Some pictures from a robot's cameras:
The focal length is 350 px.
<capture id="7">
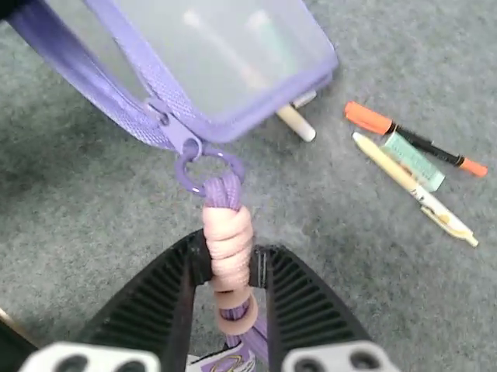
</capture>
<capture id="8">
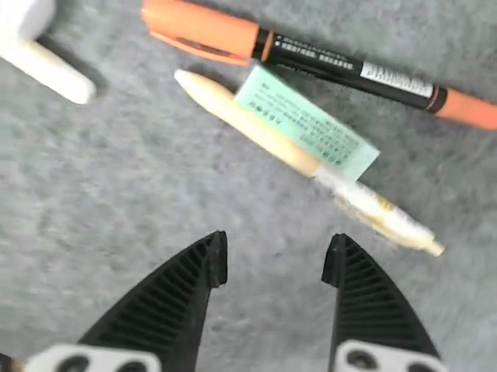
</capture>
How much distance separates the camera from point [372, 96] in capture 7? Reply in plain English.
Maybe 12.3 inches.
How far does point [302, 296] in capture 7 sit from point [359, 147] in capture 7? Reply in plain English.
approx 8.9 inches
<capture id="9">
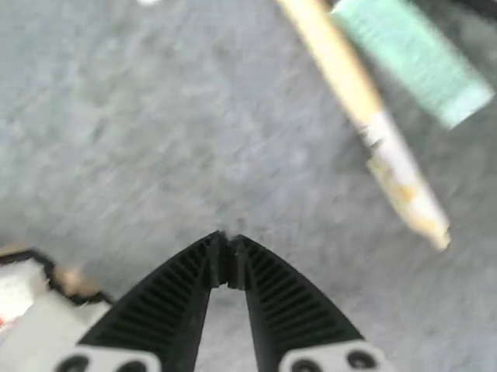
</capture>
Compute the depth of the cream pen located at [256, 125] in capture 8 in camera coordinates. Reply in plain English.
About 5.7 inches.
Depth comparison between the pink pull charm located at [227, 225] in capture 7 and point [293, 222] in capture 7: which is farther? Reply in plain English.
My answer is point [293, 222] in capture 7.
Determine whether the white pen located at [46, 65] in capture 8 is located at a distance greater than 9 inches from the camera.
No.
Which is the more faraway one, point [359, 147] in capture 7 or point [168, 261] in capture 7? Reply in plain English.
Point [359, 147] in capture 7 is further away.
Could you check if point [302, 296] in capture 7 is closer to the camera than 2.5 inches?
No.
